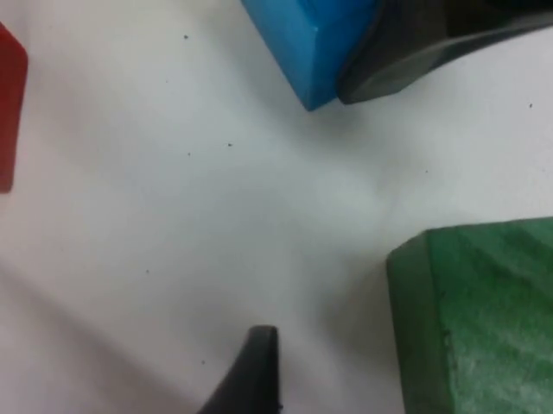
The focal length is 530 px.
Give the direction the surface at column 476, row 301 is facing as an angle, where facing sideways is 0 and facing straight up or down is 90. 85 degrees
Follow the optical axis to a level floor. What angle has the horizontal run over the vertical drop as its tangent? 14 degrees
